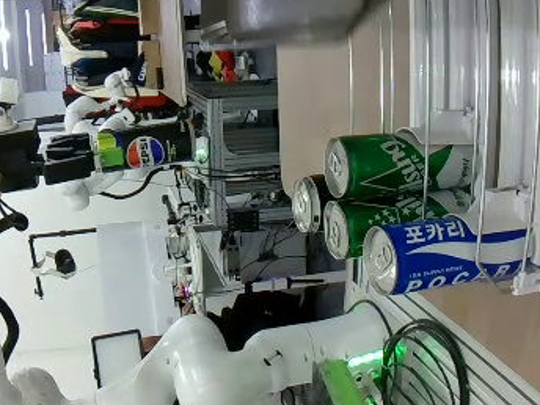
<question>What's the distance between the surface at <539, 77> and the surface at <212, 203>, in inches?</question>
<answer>about 91.5 inches</answer>
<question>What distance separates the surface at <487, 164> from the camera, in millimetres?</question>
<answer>about 483 millimetres</answer>
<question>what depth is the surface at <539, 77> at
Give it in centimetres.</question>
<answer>about 40.9 centimetres</answer>
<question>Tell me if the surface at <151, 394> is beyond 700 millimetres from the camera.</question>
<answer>yep</answer>
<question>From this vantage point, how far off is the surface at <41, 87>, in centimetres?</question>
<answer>about 582.6 centimetres</answer>
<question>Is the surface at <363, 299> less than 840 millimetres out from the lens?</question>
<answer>nope</answer>
